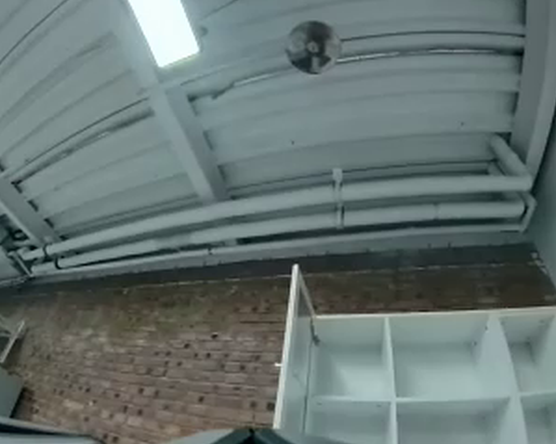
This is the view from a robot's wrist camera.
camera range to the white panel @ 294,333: 0.7 m.
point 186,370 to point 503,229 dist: 1.9 m.
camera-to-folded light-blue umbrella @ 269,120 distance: Folded light-blue umbrella not visible.
